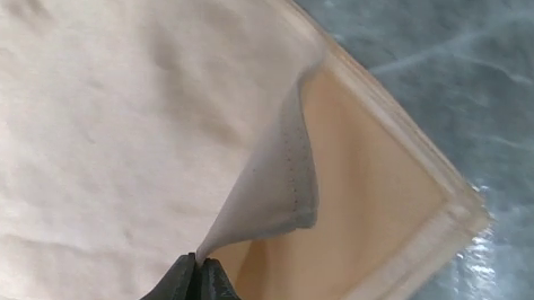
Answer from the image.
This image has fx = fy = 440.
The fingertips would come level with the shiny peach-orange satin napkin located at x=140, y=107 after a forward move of 10 cm.
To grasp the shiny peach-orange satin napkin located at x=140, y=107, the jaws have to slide left.
